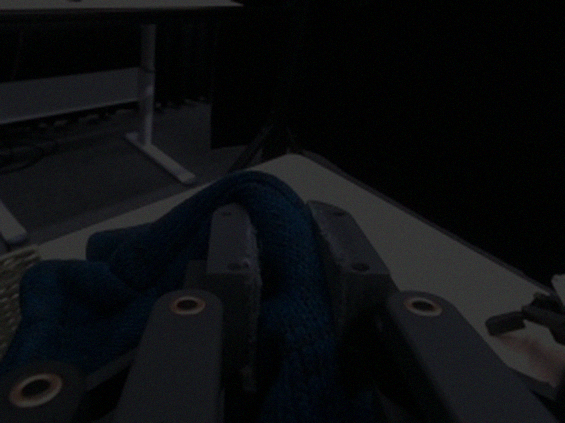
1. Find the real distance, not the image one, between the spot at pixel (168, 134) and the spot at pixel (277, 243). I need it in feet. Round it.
~7 feet
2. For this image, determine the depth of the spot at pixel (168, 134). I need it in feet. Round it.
~7 feet
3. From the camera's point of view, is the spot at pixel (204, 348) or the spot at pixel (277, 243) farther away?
the spot at pixel (277, 243)
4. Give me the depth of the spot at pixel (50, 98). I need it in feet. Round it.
~5 feet
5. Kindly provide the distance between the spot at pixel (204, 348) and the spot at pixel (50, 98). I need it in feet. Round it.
~6 feet
